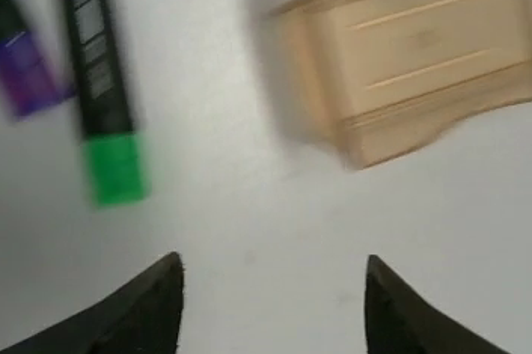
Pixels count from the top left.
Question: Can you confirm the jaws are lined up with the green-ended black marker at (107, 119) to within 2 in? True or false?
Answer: False.

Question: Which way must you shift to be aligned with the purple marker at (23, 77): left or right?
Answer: Going by the photo, left.

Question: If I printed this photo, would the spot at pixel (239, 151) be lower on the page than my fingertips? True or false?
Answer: False.

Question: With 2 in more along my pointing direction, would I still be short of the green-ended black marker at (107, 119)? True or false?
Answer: True.

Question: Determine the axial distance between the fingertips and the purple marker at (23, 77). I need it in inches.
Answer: Looks like 4.8 in.

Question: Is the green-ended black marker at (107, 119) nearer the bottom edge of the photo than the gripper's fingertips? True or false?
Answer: False.

